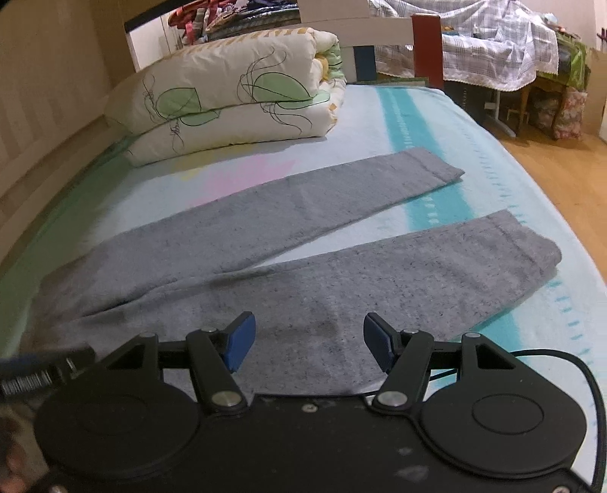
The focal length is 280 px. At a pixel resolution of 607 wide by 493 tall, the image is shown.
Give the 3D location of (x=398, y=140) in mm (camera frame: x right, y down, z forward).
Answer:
(185, -266, 559)

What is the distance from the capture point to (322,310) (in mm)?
298

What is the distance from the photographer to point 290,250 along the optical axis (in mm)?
377

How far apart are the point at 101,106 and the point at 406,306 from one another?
4.430ft

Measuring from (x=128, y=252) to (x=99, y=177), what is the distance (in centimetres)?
68.7

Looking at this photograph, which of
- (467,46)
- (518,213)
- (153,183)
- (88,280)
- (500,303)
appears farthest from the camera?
(467,46)

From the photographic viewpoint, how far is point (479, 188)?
0.394 meters

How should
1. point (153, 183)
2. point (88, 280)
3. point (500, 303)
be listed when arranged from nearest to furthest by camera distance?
point (500, 303) → point (88, 280) → point (153, 183)

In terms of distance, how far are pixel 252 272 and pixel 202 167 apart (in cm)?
46.5

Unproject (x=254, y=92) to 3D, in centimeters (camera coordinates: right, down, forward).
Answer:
(-14.2, -40.8, 58.1)

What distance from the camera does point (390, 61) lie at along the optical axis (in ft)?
3.226

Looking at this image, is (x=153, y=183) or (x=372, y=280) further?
(x=153, y=183)

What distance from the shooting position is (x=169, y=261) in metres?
0.420

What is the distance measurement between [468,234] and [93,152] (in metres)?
1.244

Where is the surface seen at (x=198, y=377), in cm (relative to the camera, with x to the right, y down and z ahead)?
(-3.0, 3.0, 6.5)

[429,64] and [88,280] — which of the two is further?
[429,64]

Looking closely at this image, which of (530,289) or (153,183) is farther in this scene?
(153,183)

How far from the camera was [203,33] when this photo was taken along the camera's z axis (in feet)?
4.619

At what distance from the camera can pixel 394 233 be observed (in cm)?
36.1

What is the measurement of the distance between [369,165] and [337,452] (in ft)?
1.691

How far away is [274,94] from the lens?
22.86 inches

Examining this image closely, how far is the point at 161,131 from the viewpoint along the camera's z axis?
0.688m

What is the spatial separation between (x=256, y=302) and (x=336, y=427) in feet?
0.920
